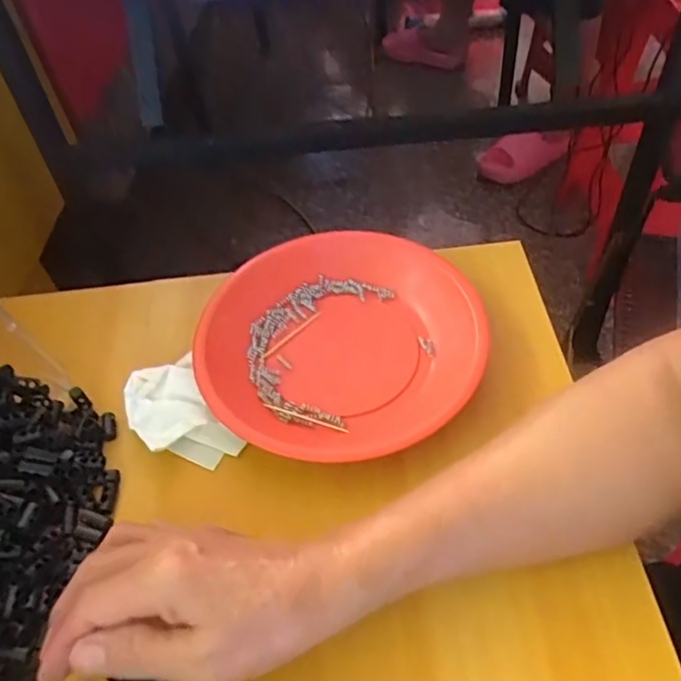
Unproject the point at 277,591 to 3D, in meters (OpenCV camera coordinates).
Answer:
(-0.029, 0.116, 0.290)

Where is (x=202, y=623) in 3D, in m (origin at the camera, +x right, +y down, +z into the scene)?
(-0.062, 0.127, 0.281)

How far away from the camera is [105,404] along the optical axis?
0.485m

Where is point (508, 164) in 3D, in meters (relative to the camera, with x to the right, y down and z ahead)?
(0.363, -0.382, 1.354)

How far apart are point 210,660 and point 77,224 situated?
43.54 inches

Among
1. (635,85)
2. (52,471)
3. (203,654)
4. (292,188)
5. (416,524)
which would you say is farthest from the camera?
(292,188)

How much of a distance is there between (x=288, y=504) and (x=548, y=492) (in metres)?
0.162

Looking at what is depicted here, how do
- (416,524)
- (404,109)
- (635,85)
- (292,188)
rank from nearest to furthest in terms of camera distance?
(416,524) < (635,85) < (292,188) < (404,109)

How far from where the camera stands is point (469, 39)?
77.76 inches

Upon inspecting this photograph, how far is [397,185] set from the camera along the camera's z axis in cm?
144.5

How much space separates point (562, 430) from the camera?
1.039 feet

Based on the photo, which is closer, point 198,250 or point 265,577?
point 265,577

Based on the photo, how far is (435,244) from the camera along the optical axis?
1334 mm

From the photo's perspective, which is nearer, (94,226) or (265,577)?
(265,577)

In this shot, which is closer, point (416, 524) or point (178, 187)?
point (416, 524)

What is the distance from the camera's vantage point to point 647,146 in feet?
2.203

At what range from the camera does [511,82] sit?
69.32 inches

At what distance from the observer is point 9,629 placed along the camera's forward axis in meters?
0.330

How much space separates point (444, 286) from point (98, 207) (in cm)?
94.6

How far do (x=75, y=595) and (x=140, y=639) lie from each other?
0.148ft

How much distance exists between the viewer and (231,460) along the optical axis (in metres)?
0.402

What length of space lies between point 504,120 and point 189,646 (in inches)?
25.72

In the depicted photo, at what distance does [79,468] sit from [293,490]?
0.442 feet
